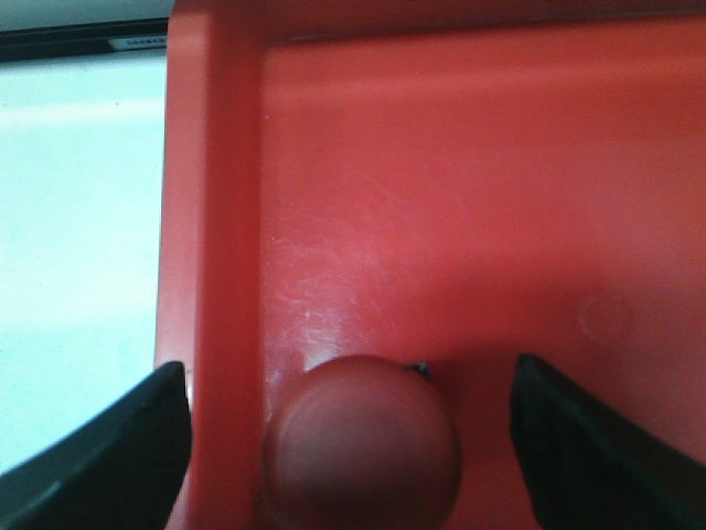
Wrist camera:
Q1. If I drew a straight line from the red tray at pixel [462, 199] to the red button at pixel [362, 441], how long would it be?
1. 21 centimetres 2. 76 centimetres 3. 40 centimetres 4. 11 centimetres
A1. 4.

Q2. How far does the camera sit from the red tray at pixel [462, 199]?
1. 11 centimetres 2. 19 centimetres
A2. 2.

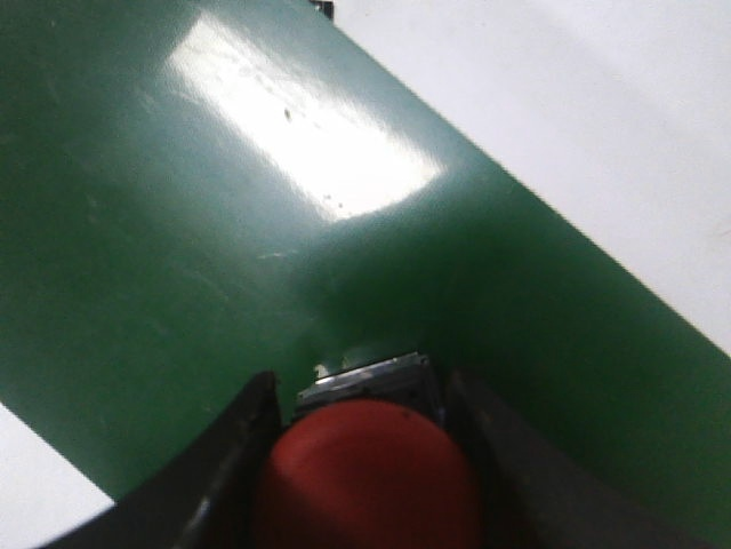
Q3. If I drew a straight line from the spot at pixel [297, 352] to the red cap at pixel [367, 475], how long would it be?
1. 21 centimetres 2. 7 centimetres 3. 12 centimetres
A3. 2.

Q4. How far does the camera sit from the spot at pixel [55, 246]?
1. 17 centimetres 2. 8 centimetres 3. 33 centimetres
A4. 1.

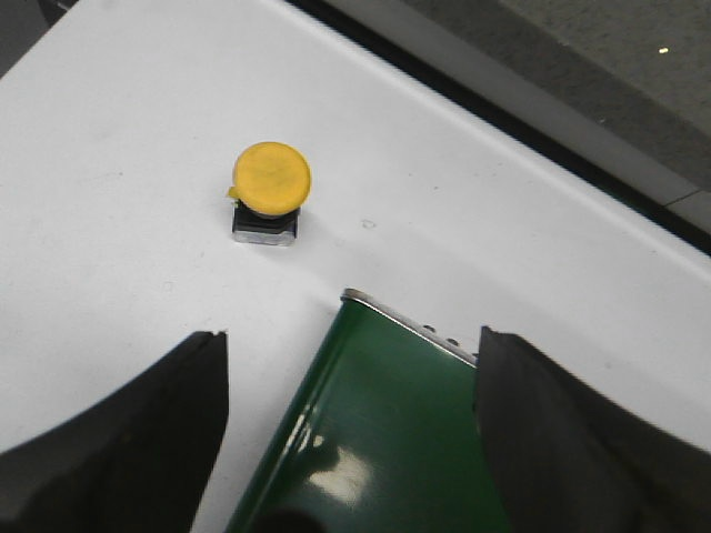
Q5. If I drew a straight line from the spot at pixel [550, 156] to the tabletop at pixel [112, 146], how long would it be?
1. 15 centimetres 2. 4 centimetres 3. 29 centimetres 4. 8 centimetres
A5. 3.

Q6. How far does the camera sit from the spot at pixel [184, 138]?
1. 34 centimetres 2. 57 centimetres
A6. 1.

